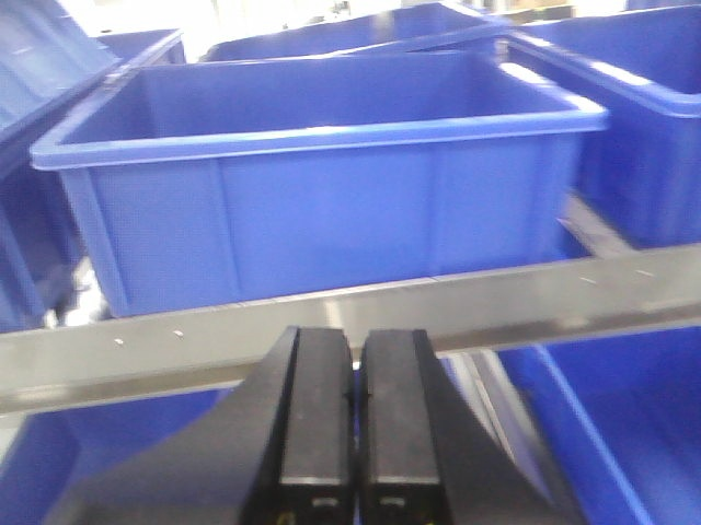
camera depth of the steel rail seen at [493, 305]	53.0 cm
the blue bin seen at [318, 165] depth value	44.8 cm
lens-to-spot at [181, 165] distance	43.2 cm
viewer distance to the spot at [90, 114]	52.6 cm
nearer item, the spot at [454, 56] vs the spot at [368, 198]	The spot at [368, 198]
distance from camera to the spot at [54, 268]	55.3 cm
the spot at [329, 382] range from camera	10.1 cm
